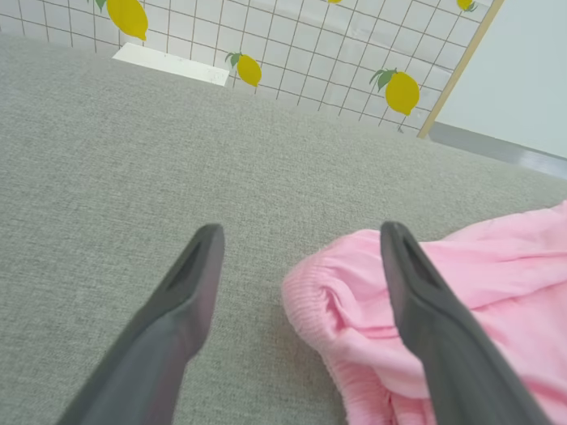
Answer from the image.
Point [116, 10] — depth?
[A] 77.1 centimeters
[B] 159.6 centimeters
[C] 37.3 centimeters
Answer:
A
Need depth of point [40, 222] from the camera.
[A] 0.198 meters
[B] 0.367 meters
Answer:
A
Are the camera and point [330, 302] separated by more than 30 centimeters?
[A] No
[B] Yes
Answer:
A
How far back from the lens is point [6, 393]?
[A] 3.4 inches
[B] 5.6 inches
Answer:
B
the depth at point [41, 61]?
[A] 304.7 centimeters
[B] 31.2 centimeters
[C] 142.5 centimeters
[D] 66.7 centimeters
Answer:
B
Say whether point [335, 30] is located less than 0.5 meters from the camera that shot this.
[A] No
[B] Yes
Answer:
A
